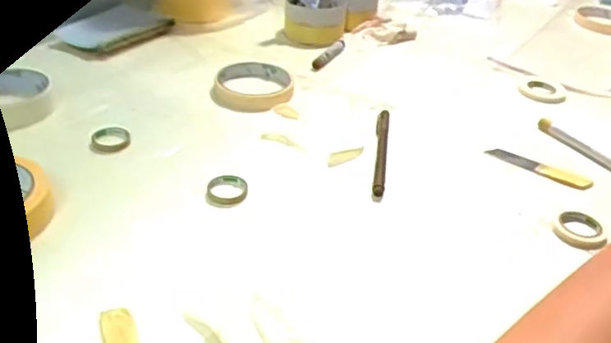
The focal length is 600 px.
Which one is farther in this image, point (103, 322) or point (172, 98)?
point (172, 98)

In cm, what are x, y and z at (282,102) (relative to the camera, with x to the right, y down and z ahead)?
(-2.4, -7.2, 63.0)

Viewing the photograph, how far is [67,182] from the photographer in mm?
521

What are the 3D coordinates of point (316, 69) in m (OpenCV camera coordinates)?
(0.013, -0.120, 0.708)

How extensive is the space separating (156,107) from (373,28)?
32.4 cm

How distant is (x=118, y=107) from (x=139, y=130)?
55 millimetres

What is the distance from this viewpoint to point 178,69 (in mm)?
700

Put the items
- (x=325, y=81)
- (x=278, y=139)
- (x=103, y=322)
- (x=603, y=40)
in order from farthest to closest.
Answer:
(x=603, y=40) > (x=325, y=81) > (x=278, y=139) > (x=103, y=322)

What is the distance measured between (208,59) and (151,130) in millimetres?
173

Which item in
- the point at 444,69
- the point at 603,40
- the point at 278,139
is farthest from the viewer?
the point at 603,40

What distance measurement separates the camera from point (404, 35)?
0.798m

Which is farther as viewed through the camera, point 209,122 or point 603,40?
point 603,40

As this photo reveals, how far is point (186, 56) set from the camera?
72.9 centimetres

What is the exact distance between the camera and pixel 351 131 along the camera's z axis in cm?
59.5

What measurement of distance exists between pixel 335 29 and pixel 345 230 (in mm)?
340

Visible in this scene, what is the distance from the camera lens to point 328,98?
2.150ft

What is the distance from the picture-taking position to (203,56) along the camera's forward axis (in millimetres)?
733

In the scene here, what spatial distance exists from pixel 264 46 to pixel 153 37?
0.136 meters

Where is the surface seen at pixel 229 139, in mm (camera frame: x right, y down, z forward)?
(-74, -31, 587)

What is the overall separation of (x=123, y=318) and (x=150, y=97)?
11.68 inches

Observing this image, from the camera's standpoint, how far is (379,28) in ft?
2.607

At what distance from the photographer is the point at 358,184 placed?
55.8 centimetres

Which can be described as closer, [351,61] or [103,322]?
[103,322]
